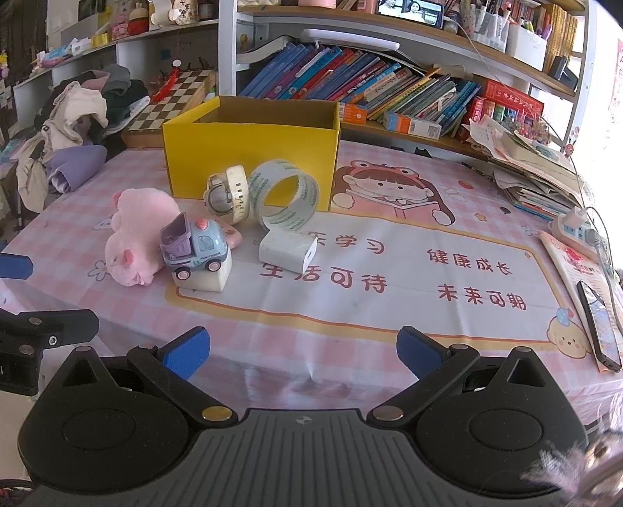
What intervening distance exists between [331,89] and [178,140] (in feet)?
1.579

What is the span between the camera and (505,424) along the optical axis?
42 millimetres

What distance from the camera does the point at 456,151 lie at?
62.7 cm

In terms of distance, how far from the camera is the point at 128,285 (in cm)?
25.7

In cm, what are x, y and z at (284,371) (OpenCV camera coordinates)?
(-1.4, 8.9, 22.2)

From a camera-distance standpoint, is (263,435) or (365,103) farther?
(365,103)

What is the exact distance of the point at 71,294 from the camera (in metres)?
0.249

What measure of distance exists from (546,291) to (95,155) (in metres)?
0.816

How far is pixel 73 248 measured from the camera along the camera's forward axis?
306mm

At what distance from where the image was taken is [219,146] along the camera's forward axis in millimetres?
347

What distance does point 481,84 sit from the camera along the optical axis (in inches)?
22.71

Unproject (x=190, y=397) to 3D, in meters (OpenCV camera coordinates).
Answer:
(-0.026, 0.033, 0.060)

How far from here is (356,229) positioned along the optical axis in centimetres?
37.2

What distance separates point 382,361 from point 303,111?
45.1 cm

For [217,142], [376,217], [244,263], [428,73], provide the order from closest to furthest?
[244,263] → [217,142] → [376,217] → [428,73]

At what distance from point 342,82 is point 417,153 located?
26.6 centimetres

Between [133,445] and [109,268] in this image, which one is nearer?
[133,445]

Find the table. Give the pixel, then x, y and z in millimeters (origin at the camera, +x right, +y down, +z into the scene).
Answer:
(389, 312), at (86, 51, 271)
